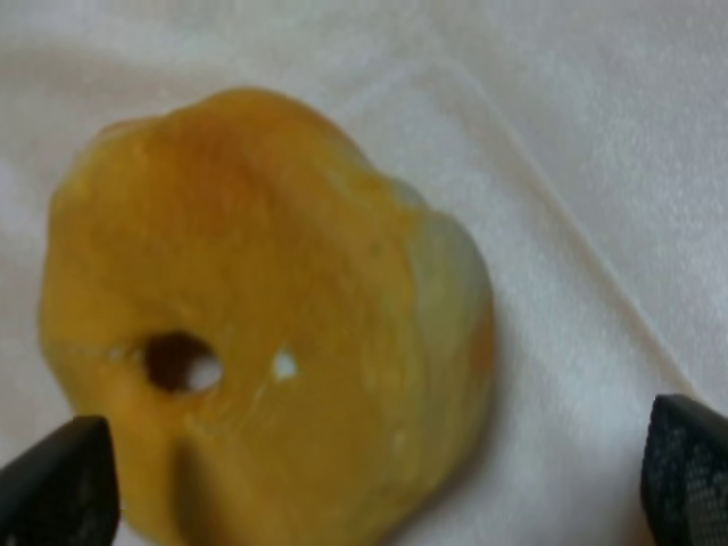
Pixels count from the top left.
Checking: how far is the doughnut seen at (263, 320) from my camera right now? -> 13 centimetres
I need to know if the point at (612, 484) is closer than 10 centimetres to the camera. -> no
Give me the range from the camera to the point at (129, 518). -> 16 centimetres
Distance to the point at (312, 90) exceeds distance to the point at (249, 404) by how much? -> 4 centimetres
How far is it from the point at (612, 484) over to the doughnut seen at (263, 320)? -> 11 centimetres
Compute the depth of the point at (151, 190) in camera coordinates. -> 14 centimetres
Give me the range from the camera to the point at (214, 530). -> 15 centimetres
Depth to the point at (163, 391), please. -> 15 centimetres
